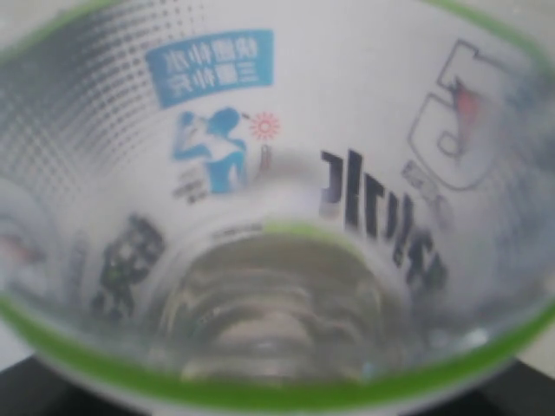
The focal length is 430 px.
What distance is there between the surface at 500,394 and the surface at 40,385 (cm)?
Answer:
Roughly 7 centimeters.
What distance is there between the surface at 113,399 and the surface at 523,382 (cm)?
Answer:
Roughly 7 centimeters.
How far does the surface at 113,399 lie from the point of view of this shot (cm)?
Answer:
7 centimeters from the camera.
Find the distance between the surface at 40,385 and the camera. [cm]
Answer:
Roughly 6 centimeters from the viewpoint.
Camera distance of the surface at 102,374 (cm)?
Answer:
It's 7 centimeters away.
